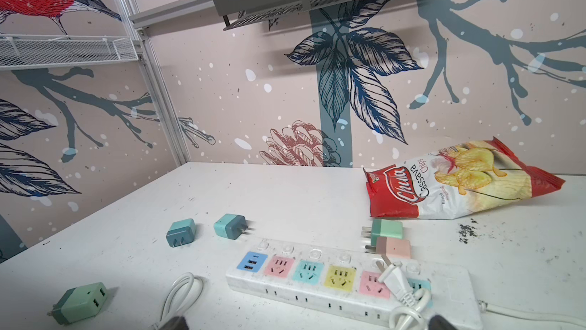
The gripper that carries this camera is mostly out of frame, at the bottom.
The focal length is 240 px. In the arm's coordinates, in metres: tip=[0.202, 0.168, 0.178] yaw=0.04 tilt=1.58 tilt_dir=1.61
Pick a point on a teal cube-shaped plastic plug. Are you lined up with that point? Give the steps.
Teal cube-shaped plastic plug: at (180, 234)
Spot straight below the gripper: below the picture
Gap right in the picture ≈ -0.245 m
Gap up in the picture ≈ 0.300 m
Picture right, in the arm's axes = (cos(yaw), sin(yaw)) = (cos(0.04), sin(0.04)) = (0.999, 0.040)
Picture up, in the arm's axes = (-sin(yaw), cos(yaw)) = (-0.040, 0.999)
Move = gap right × picture right + gap up × picture up = -0.245 × (0.999, 0.040) + 0.300 × (-0.040, 0.999) = (-0.257, 0.290) m
Target = tip + move = (0.202, 0.168) + (-0.257, 0.290) = (-0.055, 0.458) m
Length of the move = √((-0.257)² + 0.290²) = 0.387 m
Lined up (within 0.02 m)? 0.387 ≥ 0.02, so no
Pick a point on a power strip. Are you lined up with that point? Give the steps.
Power strip: at (321, 278)
Spot straight below the gripper: below the picture
Gap right in the picture ≈ 0.002 m
Gap up in the picture ≈ 0.161 m
Picture right, in the arm's axes = (cos(yaw), sin(yaw)) = (cos(0.04), sin(0.04)) = (0.999, 0.040)
Picture up, in the arm's axes = (-sin(yaw), cos(yaw)) = (-0.040, 0.999)
Move = gap right × picture right + gap up × picture up = 0.002 × (0.999, 0.040) + 0.161 × (-0.040, 0.999) = (-0.004, 0.161) m
Target = tip + move = (0.202, 0.168) + (-0.004, 0.161) = (0.198, 0.329) m
Length of the move = √((-0.004)² + 0.161²) = 0.161 m
Lined up (within 0.02 m)? 0.161 ≥ 0.02, so no
